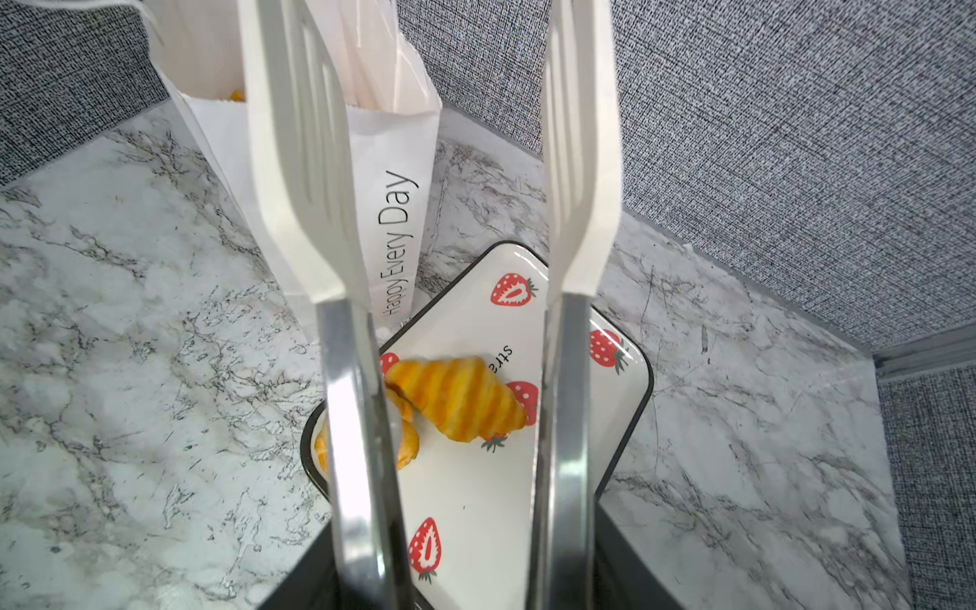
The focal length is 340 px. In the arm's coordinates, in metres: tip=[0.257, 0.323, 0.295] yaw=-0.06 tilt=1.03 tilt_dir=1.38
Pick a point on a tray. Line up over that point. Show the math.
Tray: pixel (465, 484)
Where the gripper would land: (493, 493)
Gap right in the image ~ 0.044 m, after correcting for the viewing angle (in raw pixels, the point is left of the landing spot)
Gap up in the image ~ 0.025 m
Image right, in the arm's axes = (cos(yaw), sin(yaw)) = (cos(-0.06), sin(-0.06)) = (0.998, -0.060)
Image up, in the arm's axes = (-sin(yaw), cos(yaw)) = (0.060, 0.998)
Move = gap right * image right + gap up * image up = 0.044 * (0.998, -0.060) + 0.025 * (0.060, 0.998) = (0.045, 0.022) m
New position = tip + move = (0.257, 0.323) + (0.045, 0.022) = (0.302, 0.345) m
Distance to move = sqrt(0.045**2 + 0.022**2) = 0.050 m
Already lined up (within 0.02 m)? 0.050 >= 0.02, so no
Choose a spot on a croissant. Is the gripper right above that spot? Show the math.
Croissant: pixel (455, 390)
Where the gripper would land: (493, 493)
Gap right in the image ~ 0.022 m, after correcting for the viewing angle (in raw pixels, the point is left of the landing spot)
Gap up in the image ~ 0.098 m
Image right, in the arm's axes = (cos(yaw), sin(yaw)) = (cos(-0.06), sin(-0.06)) = (0.998, -0.060)
Image up, in the arm's axes = (-sin(yaw), cos(yaw)) = (0.060, 0.998)
Move = gap right * image right + gap up * image up = 0.022 * (0.998, -0.060) + 0.098 * (0.060, 0.998) = (0.028, 0.096) m
New position = tip + move = (0.257, 0.323) + (0.028, 0.096) = (0.285, 0.419) m
Distance to move = sqrt(0.028**2 + 0.096**2) = 0.100 m
Lined up (within 0.02 m)? 0.100 >= 0.02, so no
